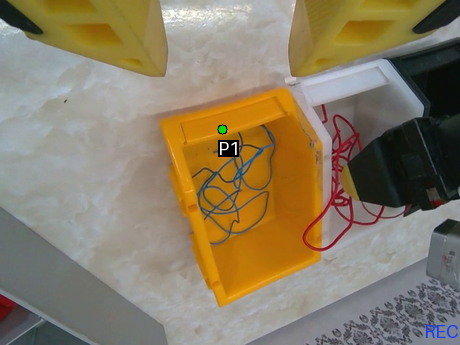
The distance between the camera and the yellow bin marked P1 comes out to 23.6 cm.
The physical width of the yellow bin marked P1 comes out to 13.4 cm.
